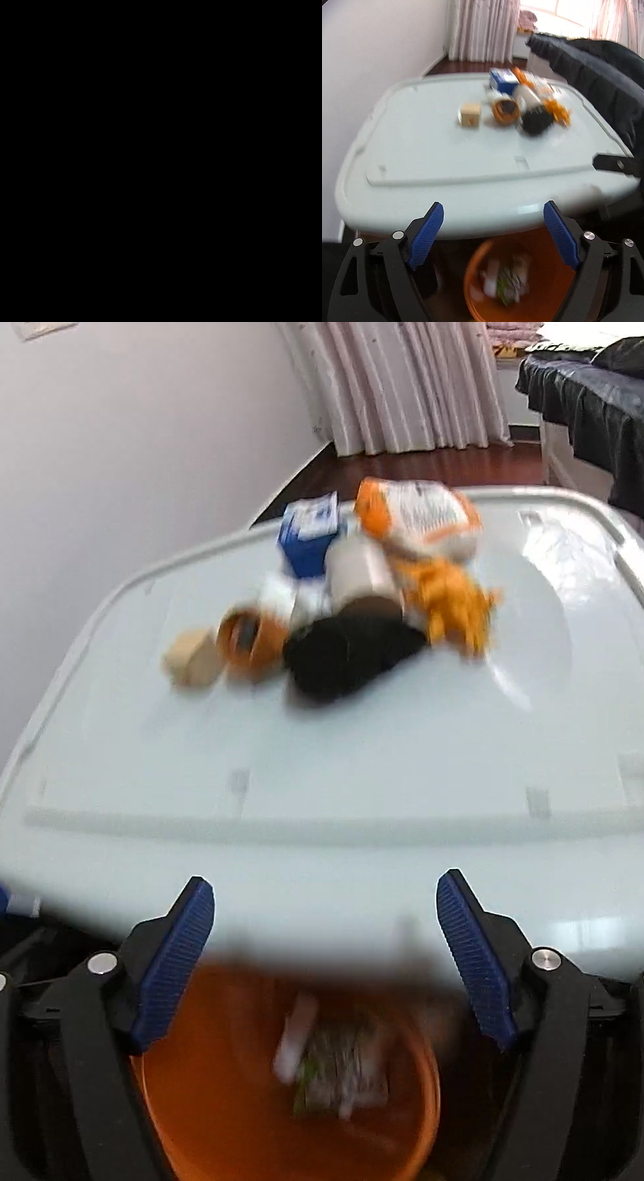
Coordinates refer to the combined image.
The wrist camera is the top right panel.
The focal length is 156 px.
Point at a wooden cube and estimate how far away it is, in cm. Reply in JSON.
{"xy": [470, 117], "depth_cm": 27.4}
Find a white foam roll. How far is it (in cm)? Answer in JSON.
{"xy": [489, 278], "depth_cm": 35.6}
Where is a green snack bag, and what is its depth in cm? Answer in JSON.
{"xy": [509, 284], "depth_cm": 35.1}
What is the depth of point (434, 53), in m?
1.21
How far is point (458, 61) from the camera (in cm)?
164.3
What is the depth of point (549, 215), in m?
0.10
